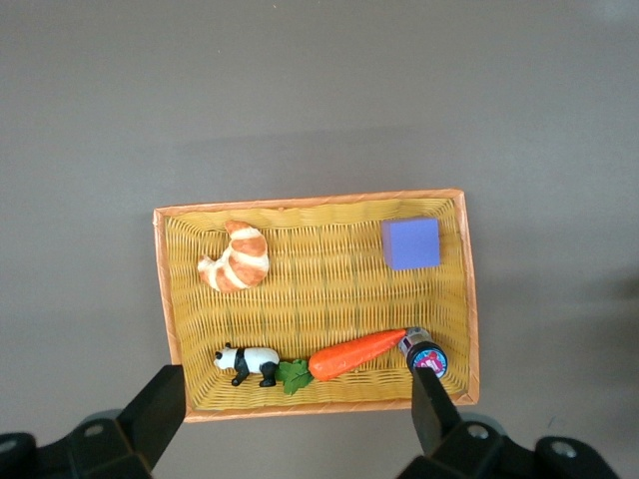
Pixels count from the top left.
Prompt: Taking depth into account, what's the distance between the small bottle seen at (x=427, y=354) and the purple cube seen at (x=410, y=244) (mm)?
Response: 137 mm.

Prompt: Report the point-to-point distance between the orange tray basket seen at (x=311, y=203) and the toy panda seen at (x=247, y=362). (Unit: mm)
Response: 236 mm.

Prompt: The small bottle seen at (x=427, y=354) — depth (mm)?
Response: 474 mm.

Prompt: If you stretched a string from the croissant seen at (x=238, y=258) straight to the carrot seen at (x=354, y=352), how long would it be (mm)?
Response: 205 mm.

